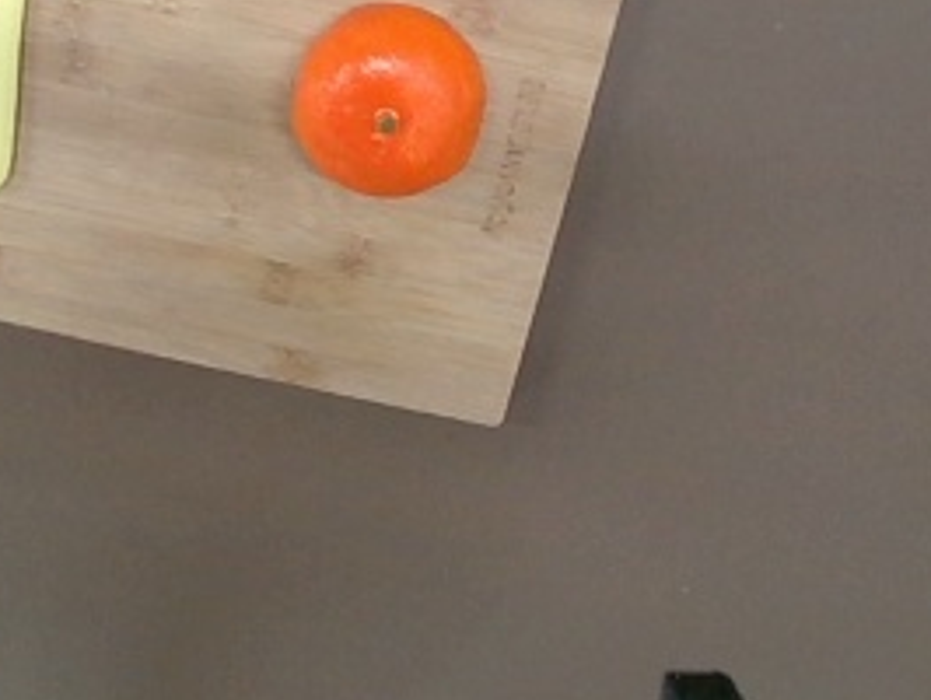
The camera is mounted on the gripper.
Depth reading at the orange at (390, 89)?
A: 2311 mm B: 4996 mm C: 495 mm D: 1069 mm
C

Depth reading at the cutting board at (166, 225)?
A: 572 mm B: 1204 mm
A

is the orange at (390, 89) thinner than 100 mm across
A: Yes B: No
A

